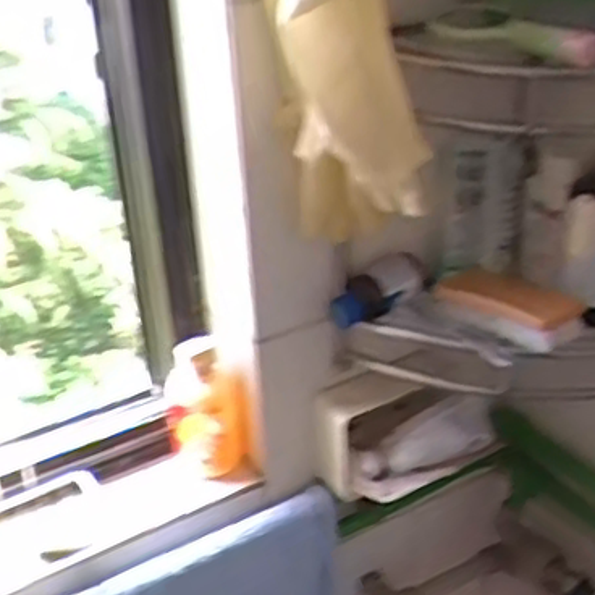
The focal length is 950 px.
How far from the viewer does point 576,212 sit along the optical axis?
0.858 m

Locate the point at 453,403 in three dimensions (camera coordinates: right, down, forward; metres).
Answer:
(0.159, 0.108, 0.956)

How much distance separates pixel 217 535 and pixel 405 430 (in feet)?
0.727

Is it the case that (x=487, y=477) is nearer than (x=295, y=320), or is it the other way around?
(x=295, y=320)

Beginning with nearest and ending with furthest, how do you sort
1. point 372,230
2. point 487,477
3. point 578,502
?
point 372,230, point 578,502, point 487,477

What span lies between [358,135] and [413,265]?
0.534 feet

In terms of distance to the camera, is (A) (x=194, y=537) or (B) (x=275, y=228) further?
(A) (x=194, y=537)

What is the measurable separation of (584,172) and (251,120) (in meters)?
0.309

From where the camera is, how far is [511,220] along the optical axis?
0.960 m

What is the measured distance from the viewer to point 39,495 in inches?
35.92

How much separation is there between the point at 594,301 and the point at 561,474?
10.09 inches

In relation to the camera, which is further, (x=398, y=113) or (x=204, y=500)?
(x=204, y=500)

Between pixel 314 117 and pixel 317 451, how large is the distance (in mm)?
350

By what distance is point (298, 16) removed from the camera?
0.748 m

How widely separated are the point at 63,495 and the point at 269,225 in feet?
1.106

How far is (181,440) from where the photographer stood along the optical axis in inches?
37.48

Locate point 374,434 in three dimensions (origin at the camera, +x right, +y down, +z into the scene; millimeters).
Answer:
(84, 150, 1027)

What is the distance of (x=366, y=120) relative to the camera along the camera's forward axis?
77.4 centimetres

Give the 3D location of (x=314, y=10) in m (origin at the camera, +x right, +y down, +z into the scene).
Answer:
(0.014, -0.215, 0.747)

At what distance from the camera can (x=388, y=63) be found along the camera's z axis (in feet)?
2.455

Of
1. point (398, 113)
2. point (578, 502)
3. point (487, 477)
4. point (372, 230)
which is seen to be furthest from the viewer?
point (487, 477)

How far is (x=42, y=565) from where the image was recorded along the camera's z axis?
0.874m

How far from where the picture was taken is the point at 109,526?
0.912m
